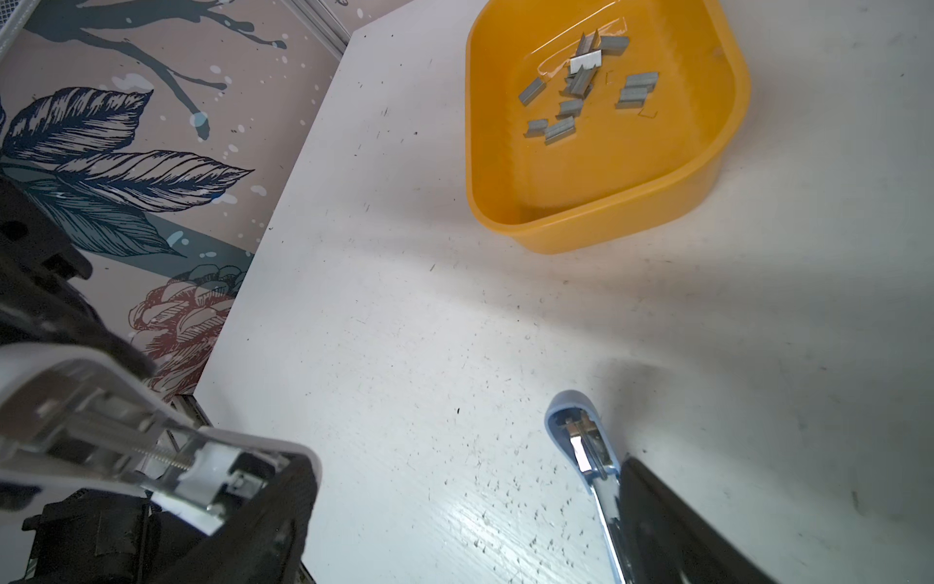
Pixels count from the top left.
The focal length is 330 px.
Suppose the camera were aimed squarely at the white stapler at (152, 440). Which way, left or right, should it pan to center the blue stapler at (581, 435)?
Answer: right
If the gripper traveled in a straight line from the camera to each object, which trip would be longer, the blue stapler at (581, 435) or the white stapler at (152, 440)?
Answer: the blue stapler
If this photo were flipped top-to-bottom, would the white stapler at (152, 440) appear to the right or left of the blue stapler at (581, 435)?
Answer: left
